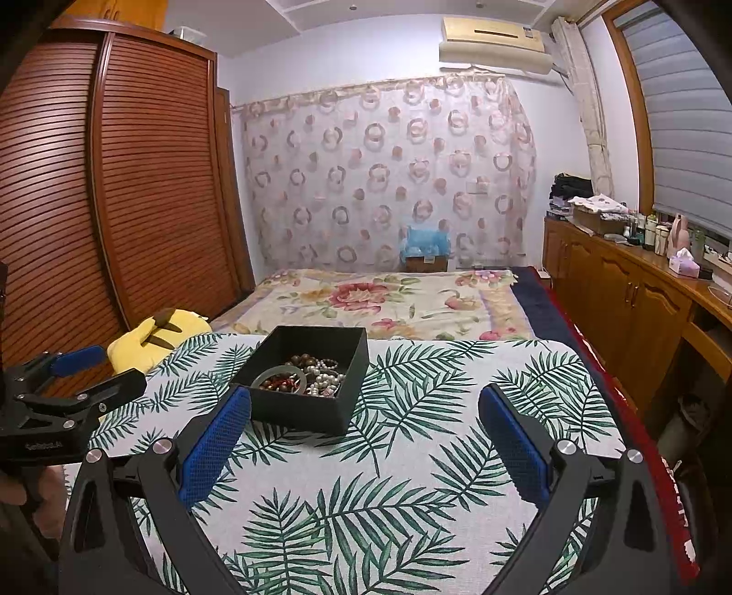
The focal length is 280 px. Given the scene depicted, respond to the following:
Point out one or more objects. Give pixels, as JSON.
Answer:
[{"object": "slatted wardrobe", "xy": [115, 206]}, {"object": "black box", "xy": [311, 389]}]

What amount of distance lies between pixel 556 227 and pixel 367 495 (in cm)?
215.6

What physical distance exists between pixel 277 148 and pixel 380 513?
238.6cm

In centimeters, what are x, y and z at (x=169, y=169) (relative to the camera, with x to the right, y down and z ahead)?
(-80.8, -57.6, 85.1)

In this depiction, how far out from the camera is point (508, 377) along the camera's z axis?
1.028 ft

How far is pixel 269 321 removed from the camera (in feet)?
3.60

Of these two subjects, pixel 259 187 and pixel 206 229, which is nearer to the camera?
pixel 206 229

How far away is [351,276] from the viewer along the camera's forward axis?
4.989 feet

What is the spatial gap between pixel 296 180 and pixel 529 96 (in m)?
2.00

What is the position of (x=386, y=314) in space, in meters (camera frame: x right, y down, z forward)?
(0.086, 0.023, 1.125)

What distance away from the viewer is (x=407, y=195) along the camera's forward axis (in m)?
1.99

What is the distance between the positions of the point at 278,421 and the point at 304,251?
2.14m

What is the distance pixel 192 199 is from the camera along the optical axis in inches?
40.42

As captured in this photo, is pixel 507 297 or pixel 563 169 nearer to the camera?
pixel 507 297

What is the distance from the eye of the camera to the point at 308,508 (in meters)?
0.20

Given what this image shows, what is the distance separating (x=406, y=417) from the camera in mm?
285

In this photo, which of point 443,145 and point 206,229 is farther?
point 443,145

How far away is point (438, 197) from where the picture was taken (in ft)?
6.43
